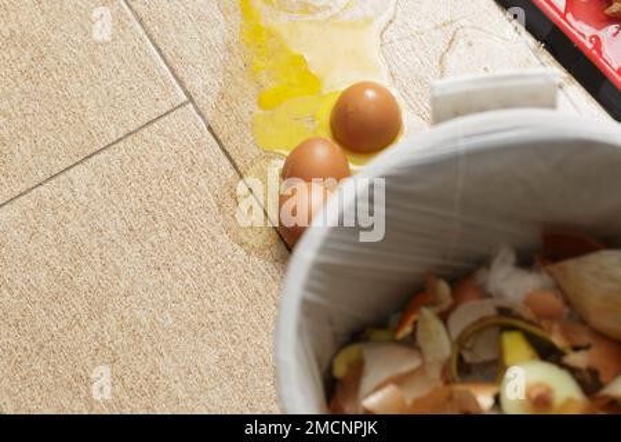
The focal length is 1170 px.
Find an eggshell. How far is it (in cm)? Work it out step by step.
Pixel: (316, 160)
Edge pixels: (284, 163), (348, 160)
Span in the image = √((348 − 284)² + (163 − 160)²) = 64 px
Actual span ≈ 4.0 cm
Distance = focal length × actual span ÷ span in the image = 1170 × 4.0 ÷ 64 = 73.1 cm
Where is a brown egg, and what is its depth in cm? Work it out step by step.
Pixel: (366, 118)
Edge pixels: (340, 142), (393, 95)
Span in the image = √((393 − 340)² + (142 − 95)²) = 71 px
Actual span ≈ 4.7 cm
Distance = focal length × actual span ÷ span in the image = 1170 × 4.7 ÷ 71 = 77.5 cm
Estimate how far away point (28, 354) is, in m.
0.744
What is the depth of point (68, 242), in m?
0.771
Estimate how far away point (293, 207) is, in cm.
73.0
